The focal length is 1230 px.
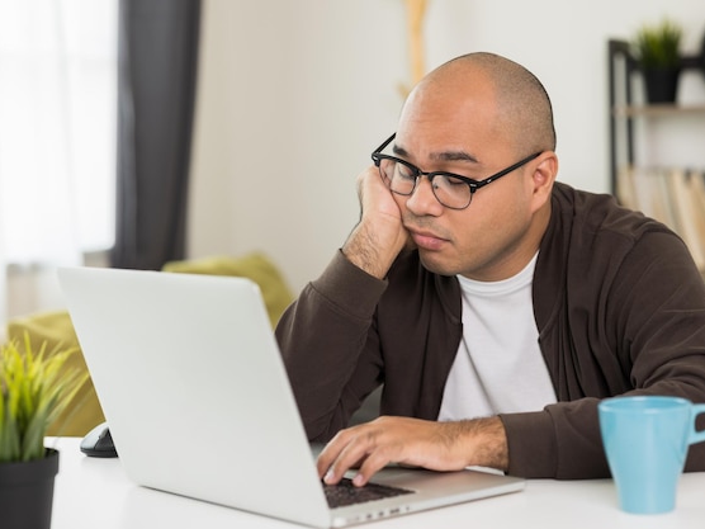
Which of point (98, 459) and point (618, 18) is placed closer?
point (98, 459)

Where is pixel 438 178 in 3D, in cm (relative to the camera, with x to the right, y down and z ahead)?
(12, -12, 170)

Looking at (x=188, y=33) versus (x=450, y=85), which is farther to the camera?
(x=188, y=33)

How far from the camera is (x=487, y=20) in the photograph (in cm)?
416

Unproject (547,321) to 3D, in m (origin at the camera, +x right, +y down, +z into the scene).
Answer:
(0.28, 0.08, 1.77)

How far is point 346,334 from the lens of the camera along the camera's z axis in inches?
67.4

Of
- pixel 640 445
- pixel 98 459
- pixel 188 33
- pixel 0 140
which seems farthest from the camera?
pixel 188 33

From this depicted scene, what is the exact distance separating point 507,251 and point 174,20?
2.31 meters

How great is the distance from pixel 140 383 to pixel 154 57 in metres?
2.65

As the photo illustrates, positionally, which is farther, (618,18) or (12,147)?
(618,18)

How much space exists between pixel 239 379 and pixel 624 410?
37 cm

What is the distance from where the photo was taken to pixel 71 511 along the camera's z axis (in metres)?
1.32

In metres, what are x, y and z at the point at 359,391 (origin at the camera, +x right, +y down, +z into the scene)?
(0.01, 0.19, 1.87)

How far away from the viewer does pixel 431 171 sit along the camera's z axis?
1700 mm

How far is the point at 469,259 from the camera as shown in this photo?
174cm

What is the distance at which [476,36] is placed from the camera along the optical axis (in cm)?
418

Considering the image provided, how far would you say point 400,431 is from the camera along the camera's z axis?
136 centimetres

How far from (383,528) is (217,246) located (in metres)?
3.24

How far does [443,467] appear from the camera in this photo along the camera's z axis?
1367 mm

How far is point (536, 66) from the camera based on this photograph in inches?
161

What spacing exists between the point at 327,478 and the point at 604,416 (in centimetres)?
32

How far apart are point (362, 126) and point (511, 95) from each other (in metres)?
2.66

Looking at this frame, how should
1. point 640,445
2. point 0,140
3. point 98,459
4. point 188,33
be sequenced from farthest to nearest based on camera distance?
point 188,33 → point 0,140 → point 98,459 → point 640,445
